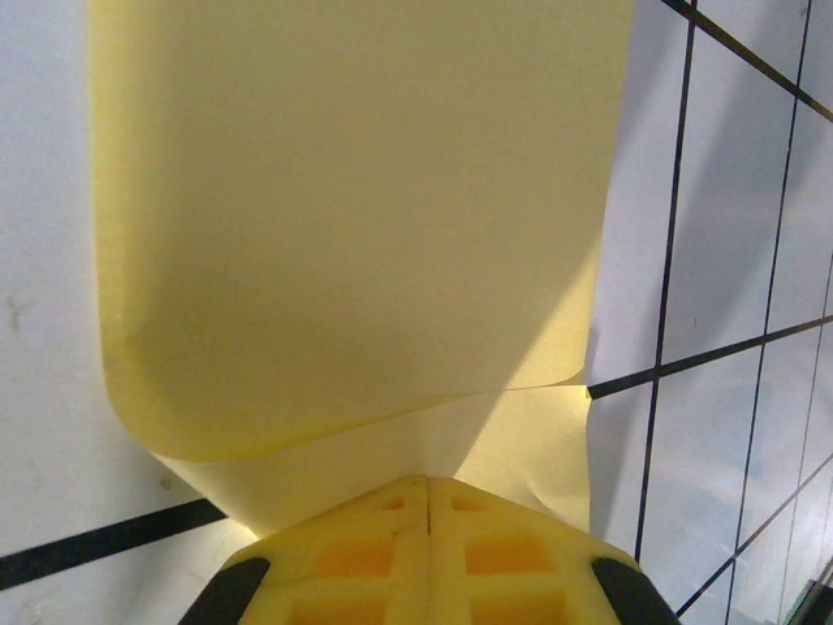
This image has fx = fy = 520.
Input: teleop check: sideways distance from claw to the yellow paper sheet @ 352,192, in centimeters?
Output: Left by 1.1 centimeters.
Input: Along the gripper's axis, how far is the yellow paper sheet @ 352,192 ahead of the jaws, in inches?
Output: 0.4 inches.
